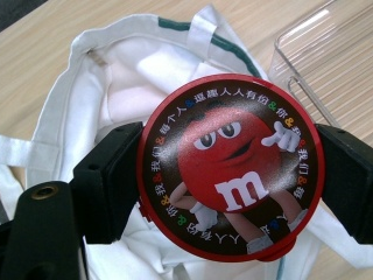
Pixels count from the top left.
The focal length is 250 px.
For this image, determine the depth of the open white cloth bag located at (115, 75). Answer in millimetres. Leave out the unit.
314
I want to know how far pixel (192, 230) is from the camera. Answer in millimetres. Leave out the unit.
77
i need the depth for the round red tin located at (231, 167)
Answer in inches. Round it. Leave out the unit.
3
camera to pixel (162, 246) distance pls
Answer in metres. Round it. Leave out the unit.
0.26
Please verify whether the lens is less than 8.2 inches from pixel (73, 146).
No.
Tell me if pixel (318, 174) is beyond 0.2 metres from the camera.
No.
